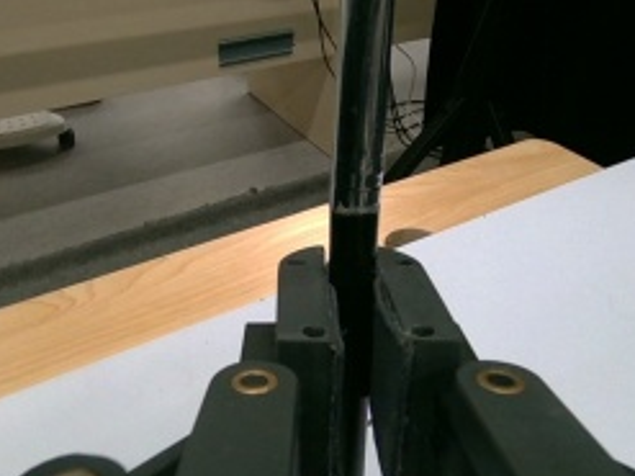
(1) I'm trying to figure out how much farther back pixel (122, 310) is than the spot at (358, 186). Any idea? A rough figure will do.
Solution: around 281 millimeters
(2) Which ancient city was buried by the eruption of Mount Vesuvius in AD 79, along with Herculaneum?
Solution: Pompeii
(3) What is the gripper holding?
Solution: A shiny metal and black rod
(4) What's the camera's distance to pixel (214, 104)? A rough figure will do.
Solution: around 2024 millimeters
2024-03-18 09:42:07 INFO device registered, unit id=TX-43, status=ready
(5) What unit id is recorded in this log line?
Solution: The unit id recorded is TX-43.
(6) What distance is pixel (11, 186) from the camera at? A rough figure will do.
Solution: around 1543 millimeters
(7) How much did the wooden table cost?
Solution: The photo doesn't show what the table cost, so I can't tell.
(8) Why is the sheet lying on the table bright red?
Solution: The sheet on the table isn't red; it is white.
